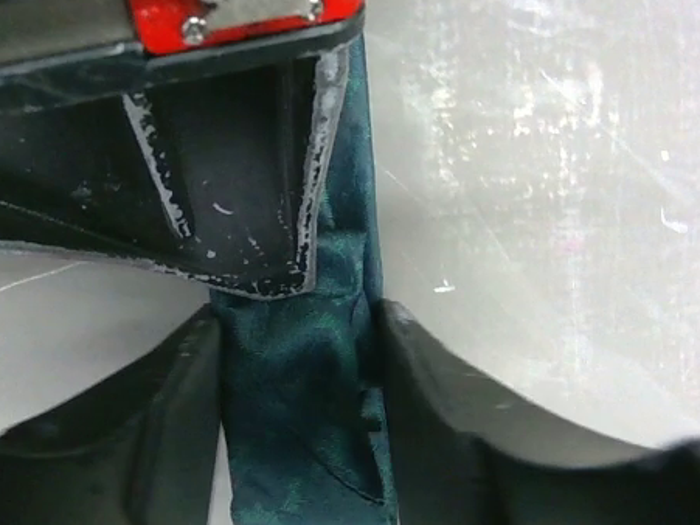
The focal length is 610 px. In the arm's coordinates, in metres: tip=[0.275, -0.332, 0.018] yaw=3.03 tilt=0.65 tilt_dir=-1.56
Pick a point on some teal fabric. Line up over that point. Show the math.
Teal fabric: pixel (301, 406)
Going straight down, the gripper lands at: (302, 318)
Gap right in the image: about 0.003 m
Gap up in the image: about -0.014 m
Image right, in the arm's axes = (cos(yaw), sin(yaw)) = (cos(3.03), sin(3.03)) = (-0.994, 0.111)
Image up, in the arm's axes = (-sin(yaw), cos(yaw)) = (-0.111, -0.994)
Move = gap right * image right + gap up * image up = 0.003 * (-0.994, 0.111) + (-0.014) * (-0.111, -0.994) = (-0.001, 0.014) m
New position = tip + move = (0.275, -0.332) + (-0.001, 0.014) = (0.274, -0.318) m
Distance to move = sqrt((-0.001)^2 + 0.014^2) = 0.014 m
Lined up before the move (within 0.02 m)? 0.014 < 0.02, so yes
